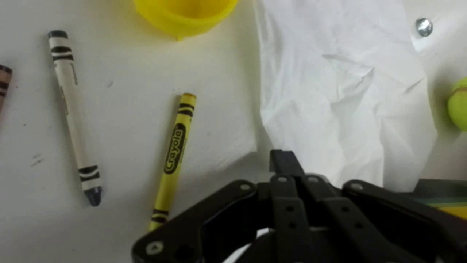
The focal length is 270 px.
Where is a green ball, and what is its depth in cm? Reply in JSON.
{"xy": [453, 108], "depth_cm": 25.6}
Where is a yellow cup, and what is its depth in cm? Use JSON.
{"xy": [187, 18], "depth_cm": 13.3}
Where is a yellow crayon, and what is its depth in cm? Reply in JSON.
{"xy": [168, 187], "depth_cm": 14.8}
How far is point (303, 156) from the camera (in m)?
0.188
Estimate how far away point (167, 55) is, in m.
0.163
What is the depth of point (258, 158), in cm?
18.0
